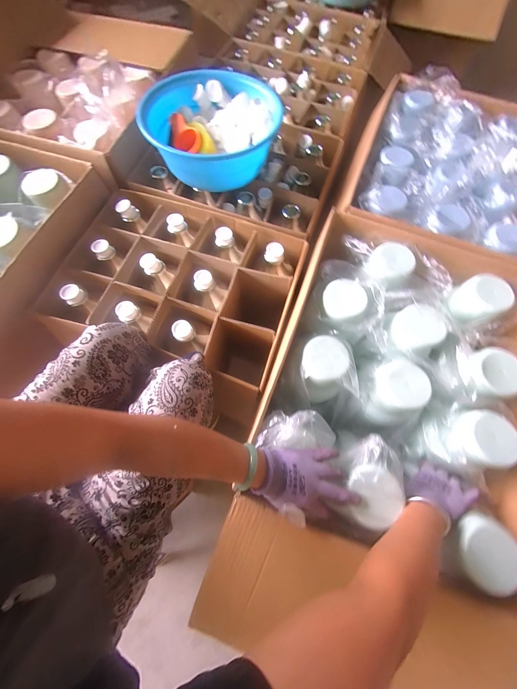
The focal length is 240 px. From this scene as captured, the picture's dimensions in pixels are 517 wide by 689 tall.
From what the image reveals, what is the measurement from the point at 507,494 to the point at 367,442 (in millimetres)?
309

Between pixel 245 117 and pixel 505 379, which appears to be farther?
pixel 245 117

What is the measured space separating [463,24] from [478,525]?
185.7 cm

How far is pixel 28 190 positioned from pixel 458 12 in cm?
181.0

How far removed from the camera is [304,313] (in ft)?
1.981

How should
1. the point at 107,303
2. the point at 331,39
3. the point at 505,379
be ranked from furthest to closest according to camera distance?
the point at 331,39 > the point at 107,303 > the point at 505,379

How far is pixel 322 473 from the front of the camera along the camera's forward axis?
398 mm

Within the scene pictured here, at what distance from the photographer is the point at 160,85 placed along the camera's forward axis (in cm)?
62.9

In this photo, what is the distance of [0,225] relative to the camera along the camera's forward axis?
0.590 m

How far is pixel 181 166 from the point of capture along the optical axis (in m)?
0.590

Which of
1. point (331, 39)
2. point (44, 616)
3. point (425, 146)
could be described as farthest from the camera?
point (331, 39)

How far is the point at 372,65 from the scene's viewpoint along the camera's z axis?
33.67 inches

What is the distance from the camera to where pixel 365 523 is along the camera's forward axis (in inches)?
15.48

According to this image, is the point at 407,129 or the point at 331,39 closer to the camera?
the point at 407,129

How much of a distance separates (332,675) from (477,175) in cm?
98.4

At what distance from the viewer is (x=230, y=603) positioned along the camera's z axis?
359 millimetres

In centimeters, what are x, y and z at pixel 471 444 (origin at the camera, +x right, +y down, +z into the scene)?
(40.3, 18.8, 44.7)

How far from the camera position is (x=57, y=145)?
663mm

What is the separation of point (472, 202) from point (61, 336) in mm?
1122

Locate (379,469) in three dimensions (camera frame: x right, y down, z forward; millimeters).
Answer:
(205, 213, 402)

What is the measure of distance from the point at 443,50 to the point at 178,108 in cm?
128.8

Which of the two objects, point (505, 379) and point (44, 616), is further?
point (505, 379)

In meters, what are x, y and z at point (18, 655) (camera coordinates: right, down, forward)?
(-0.145, 0.189, 0.143)
